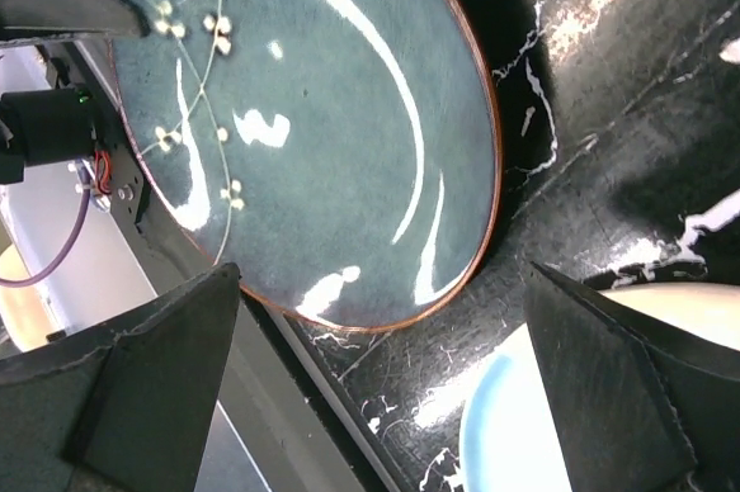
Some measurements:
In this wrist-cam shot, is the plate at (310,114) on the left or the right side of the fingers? left
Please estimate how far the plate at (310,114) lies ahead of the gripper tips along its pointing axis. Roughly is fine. approximately 105 millimeters
